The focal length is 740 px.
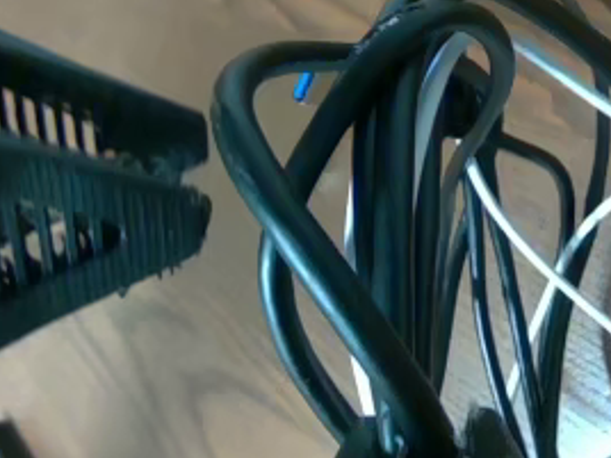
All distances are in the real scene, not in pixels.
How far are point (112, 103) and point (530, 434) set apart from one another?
0.185 metres

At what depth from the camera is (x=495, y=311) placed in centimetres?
28.3

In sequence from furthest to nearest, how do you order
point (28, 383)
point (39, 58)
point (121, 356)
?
point (28, 383)
point (121, 356)
point (39, 58)

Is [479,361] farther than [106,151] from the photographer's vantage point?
Yes

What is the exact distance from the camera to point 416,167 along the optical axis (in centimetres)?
10.0

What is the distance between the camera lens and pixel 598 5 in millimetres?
255

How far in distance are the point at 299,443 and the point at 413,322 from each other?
0.294 metres

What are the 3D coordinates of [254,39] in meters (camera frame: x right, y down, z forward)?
(-0.027, -0.105, 0.418)

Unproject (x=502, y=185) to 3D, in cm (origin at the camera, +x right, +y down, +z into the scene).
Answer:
(7.8, -1.7, 28.5)

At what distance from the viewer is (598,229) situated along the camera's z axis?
25.1 centimetres

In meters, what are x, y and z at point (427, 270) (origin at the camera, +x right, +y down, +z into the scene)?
(0.017, 0.005, 0.098)

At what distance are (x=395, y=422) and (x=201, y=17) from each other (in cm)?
41.2

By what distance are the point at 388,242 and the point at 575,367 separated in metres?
0.188

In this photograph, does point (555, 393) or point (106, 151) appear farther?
point (555, 393)

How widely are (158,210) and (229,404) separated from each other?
0.292m

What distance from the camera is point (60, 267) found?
148 mm

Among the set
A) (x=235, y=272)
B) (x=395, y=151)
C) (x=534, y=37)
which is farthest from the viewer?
(x=235, y=272)

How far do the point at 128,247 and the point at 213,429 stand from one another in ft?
1.002

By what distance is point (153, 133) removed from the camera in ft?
0.654

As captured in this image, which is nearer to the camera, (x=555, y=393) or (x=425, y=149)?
(x=425, y=149)

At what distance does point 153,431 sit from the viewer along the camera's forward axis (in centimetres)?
48.4

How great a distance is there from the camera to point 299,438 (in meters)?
0.374

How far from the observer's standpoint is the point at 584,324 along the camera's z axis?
25.4 centimetres
